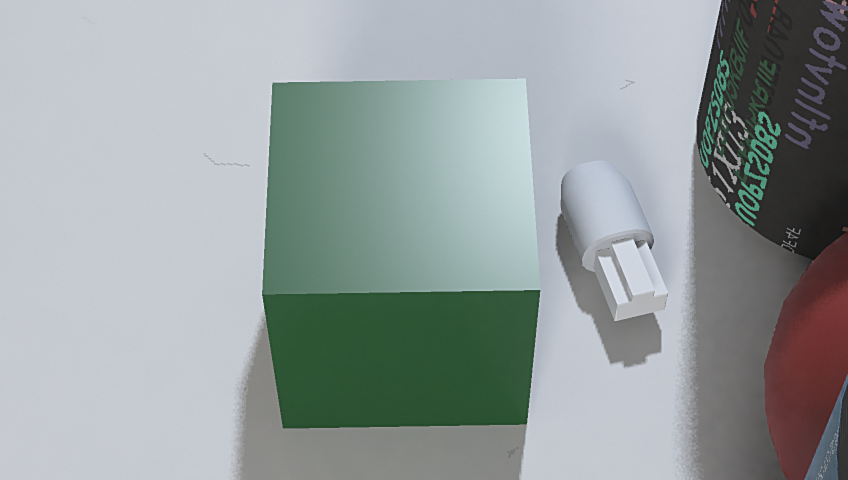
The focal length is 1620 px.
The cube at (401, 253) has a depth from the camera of 0.31 metres.
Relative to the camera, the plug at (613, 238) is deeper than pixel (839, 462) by 0.18 metres.
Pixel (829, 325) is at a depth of 0.29 metres.
